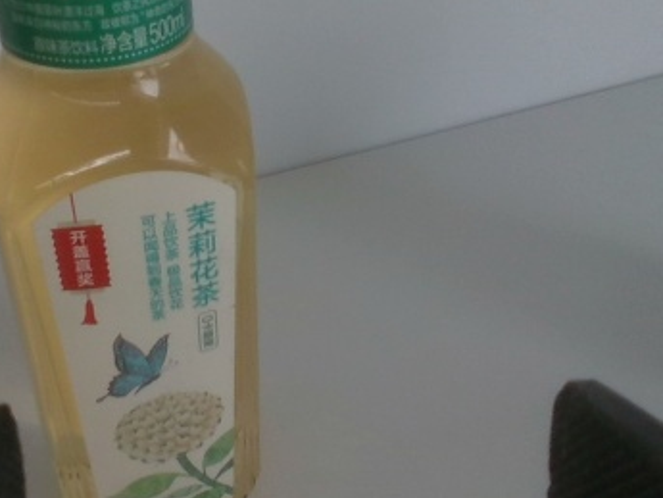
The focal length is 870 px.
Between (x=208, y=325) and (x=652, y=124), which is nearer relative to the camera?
(x=208, y=325)

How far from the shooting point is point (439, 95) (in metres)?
0.422

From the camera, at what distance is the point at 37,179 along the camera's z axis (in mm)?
172

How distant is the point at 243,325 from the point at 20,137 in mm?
73

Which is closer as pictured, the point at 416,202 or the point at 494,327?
the point at 494,327

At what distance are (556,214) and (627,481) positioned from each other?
30.1 centimetres

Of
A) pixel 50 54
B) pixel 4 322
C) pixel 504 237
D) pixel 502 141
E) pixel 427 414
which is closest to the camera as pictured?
pixel 50 54

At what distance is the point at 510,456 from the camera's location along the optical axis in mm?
284

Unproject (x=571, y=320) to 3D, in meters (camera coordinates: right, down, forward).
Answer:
(0.090, 0.027, 0.336)

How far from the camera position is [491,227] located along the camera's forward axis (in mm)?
381

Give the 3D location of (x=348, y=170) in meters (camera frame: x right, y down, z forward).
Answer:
(0.008, -0.037, 0.413)

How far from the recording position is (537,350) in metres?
0.322

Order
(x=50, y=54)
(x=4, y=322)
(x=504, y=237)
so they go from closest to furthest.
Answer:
(x=50, y=54) → (x=4, y=322) → (x=504, y=237)

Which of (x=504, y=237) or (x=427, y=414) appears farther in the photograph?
(x=504, y=237)

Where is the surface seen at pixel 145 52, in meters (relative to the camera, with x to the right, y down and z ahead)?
(-0.037, -0.039, 0.169)

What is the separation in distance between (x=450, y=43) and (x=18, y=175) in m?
0.274

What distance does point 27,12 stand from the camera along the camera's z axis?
161 millimetres

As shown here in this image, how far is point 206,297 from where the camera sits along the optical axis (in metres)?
0.200

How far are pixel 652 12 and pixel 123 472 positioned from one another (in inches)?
14.14

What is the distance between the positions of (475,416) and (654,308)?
0.308ft

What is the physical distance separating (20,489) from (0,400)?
192mm

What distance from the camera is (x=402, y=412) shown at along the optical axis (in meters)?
0.297

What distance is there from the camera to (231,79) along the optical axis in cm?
20.7
